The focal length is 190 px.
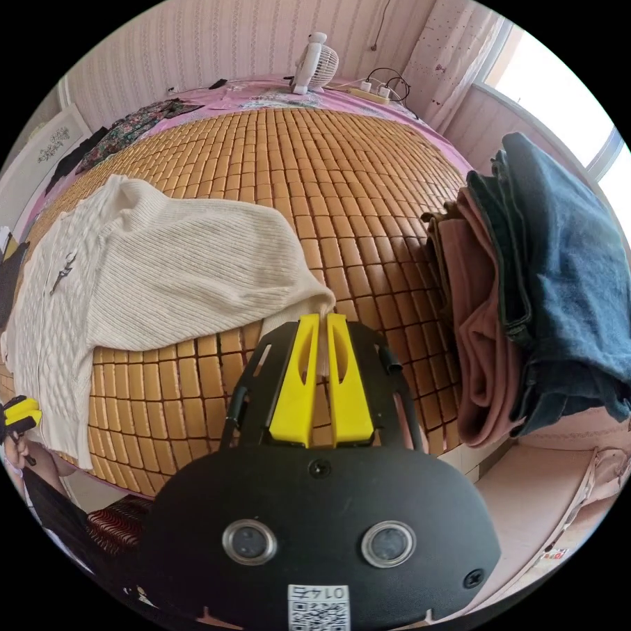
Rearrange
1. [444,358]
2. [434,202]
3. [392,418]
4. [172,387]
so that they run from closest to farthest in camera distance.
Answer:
[392,418] < [172,387] < [444,358] < [434,202]

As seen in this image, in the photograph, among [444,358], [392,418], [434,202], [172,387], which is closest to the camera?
[392,418]

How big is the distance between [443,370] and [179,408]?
0.283m

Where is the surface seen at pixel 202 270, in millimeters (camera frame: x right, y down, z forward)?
(-119, -47, 183)

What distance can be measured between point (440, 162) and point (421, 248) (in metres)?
0.402

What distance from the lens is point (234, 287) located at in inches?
7.20

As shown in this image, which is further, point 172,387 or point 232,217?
point 232,217

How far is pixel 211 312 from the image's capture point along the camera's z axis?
17.4 cm

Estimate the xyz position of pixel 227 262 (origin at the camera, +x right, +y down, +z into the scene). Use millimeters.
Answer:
(-93, -55, 189)

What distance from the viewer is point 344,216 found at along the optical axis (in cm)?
23.8

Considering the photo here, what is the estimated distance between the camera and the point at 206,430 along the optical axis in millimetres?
147

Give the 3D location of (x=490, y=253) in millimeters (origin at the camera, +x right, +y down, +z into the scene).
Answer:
(140, -50, 113)

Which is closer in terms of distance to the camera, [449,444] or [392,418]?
[392,418]

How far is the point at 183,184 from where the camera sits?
23.8 cm

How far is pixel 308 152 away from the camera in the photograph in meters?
0.287

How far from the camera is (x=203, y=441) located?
143 millimetres

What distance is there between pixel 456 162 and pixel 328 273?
0.640m

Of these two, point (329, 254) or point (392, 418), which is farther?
point (329, 254)

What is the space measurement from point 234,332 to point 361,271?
5.91 inches

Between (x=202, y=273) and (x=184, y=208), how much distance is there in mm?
122

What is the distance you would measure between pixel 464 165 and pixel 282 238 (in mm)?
692

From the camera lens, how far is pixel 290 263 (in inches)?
7.45

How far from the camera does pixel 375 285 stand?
211 mm
